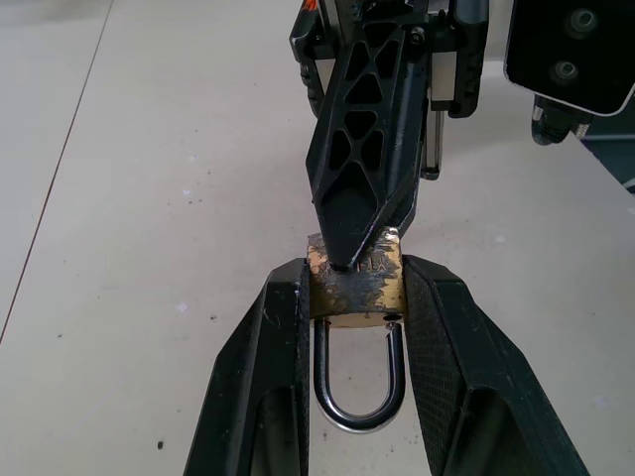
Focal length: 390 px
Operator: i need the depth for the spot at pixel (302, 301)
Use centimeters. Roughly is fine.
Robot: Around 8 cm.
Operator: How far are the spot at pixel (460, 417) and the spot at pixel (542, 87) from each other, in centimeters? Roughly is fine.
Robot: Around 12 cm.
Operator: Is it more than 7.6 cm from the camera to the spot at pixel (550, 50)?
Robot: Yes.
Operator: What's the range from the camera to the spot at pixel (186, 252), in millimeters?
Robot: Around 237 mm.
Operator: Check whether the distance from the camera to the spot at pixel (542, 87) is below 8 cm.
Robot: No.
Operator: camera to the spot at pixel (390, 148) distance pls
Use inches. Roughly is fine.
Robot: Around 4 in.
